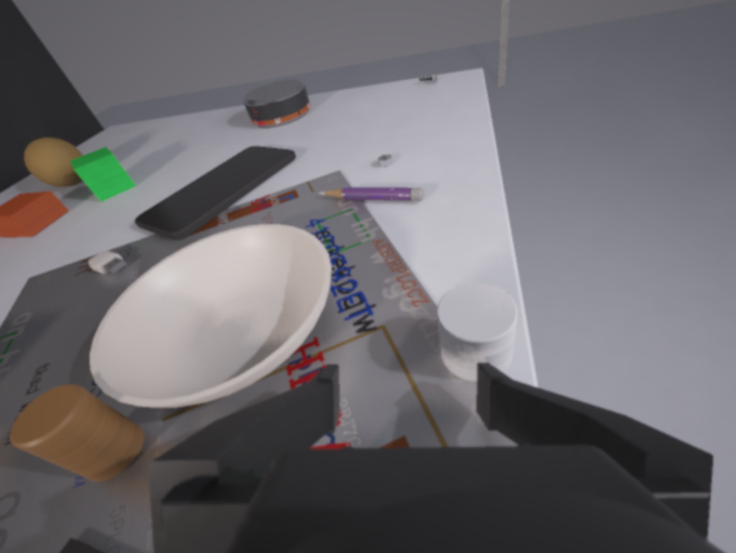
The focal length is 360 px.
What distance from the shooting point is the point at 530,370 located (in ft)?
0.53

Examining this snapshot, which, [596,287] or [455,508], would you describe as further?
[596,287]

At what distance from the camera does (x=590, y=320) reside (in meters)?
1.11

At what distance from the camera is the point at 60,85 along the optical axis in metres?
0.63

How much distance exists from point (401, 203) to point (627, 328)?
1121 millimetres

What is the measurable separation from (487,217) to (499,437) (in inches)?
6.24

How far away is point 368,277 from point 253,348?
81 mm

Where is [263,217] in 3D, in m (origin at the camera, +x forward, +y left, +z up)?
(0.317, 0.090, 0.050)

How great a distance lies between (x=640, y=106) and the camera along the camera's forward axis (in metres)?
2.09

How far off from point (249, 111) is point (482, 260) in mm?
407

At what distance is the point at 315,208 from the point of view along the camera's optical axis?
0.31m

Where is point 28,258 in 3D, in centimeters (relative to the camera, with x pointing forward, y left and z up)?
(35.3, 31.7, 1.6)

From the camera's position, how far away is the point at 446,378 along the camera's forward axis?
16.6 cm

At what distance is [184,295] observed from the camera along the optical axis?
236 millimetres

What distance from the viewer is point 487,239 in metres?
0.23

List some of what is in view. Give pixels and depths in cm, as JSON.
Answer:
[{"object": "pen", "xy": [377, 194], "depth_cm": 29.0}, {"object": "cylinder", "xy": [476, 328], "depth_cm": 14.5}, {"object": "USB stick", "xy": [106, 262], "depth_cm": 29.9}, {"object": "bowl", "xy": [211, 317], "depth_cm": 22.8}, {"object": "phone", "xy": [214, 192], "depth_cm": 35.5}, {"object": "cube", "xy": [103, 173], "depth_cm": 41.0}]
